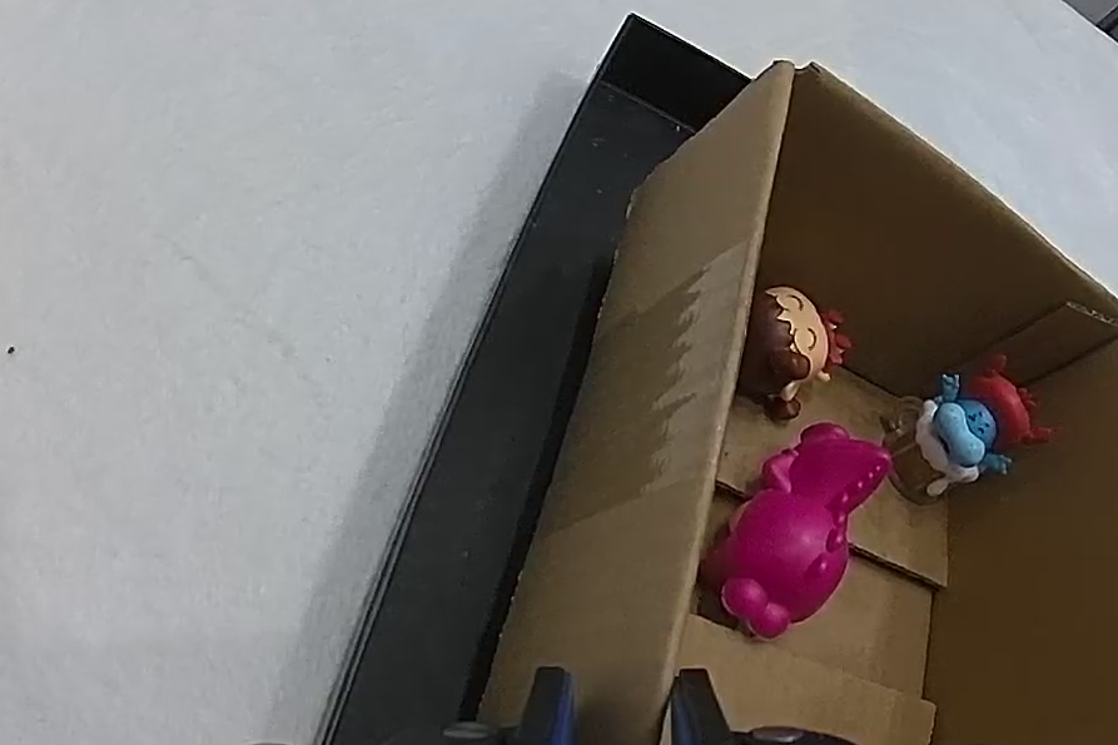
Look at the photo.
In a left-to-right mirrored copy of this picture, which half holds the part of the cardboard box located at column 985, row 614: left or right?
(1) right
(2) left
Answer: (2)
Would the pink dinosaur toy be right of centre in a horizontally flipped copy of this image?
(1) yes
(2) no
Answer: (2)
